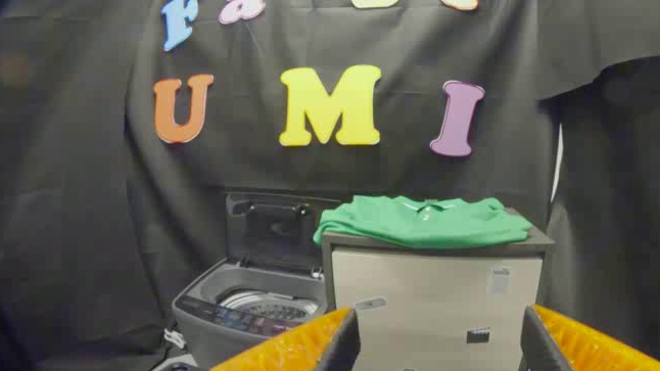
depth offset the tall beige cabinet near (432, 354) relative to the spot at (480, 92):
-50.3 cm
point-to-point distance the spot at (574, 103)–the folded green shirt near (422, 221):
72.4 cm
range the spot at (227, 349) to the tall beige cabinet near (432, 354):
44.9 cm
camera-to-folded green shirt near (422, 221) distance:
56.7 cm
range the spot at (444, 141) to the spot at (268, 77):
72.1 cm
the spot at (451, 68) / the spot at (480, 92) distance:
14.5 cm
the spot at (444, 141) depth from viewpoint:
107.6 cm
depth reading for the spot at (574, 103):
78.7 cm
